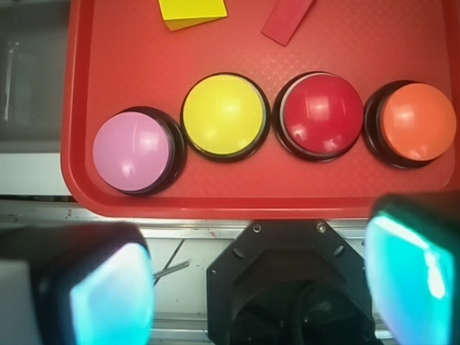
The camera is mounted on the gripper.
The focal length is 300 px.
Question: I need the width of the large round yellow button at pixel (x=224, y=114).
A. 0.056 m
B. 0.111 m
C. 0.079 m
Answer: C

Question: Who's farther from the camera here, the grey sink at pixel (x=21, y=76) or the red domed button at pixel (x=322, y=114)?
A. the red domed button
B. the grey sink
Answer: B

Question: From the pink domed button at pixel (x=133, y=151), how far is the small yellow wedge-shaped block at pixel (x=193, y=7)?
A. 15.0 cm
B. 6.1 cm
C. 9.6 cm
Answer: A

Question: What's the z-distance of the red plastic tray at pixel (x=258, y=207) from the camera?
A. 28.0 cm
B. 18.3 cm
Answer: A

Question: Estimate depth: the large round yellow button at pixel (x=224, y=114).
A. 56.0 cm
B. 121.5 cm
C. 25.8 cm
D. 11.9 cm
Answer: C

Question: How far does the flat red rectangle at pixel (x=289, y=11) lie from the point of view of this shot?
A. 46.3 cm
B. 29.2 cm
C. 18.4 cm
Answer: B

